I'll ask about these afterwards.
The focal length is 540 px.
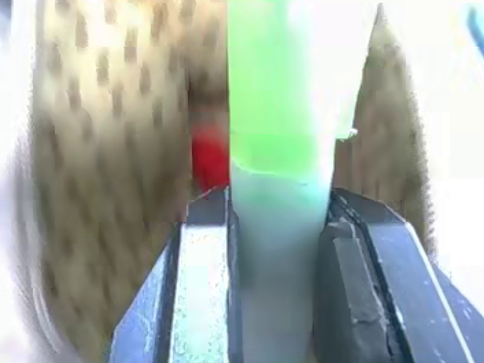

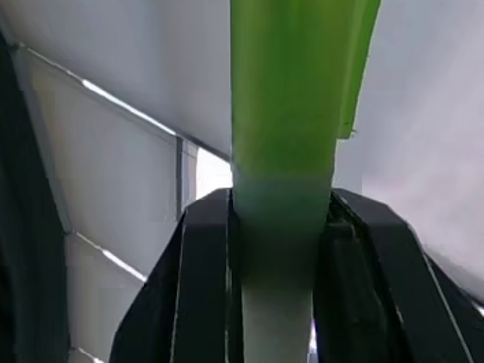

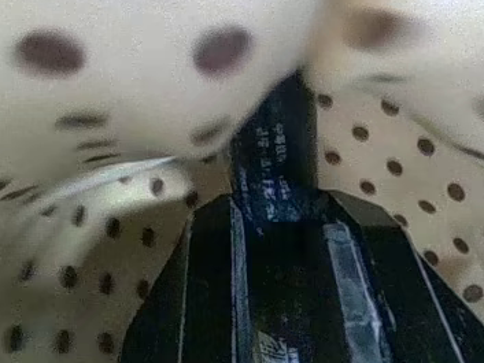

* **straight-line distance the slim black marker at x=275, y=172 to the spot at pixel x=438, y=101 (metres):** 0.03
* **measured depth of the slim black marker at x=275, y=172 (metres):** 0.09
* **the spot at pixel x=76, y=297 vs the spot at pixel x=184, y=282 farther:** spot at pixel x=76, y=297
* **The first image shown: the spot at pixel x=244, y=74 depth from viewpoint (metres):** 0.07
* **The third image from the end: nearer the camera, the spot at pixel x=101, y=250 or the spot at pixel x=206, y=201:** spot at pixel x=206, y=201
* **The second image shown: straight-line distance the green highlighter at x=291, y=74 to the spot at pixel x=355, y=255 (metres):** 0.03
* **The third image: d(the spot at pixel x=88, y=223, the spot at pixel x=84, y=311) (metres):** 0.02
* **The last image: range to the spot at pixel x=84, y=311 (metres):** 0.11
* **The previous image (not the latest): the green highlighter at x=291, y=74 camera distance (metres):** 0.07
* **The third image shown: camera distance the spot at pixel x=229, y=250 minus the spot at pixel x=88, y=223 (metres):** -0.04
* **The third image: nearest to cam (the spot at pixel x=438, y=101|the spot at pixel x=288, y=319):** spot at pixel x=438, y=101
